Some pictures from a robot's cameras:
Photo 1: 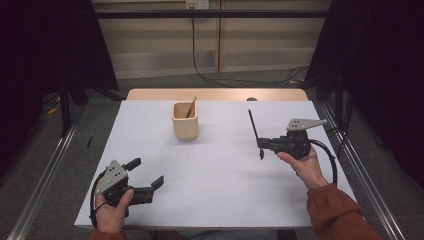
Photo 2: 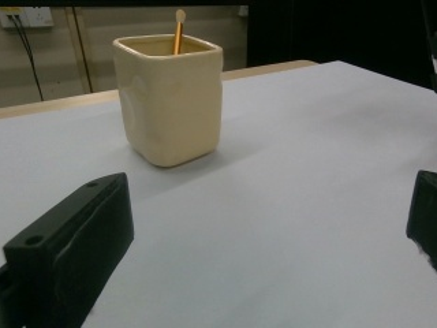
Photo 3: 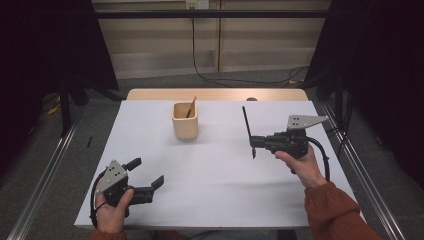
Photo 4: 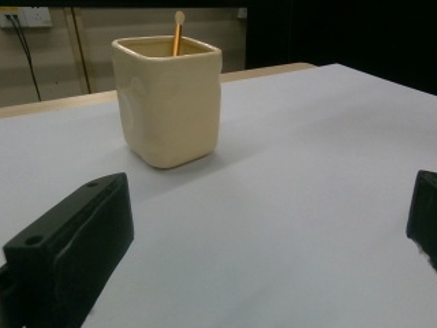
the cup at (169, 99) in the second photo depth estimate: 252mm
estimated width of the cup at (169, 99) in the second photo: 95mm
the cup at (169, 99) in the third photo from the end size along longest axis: 138mm
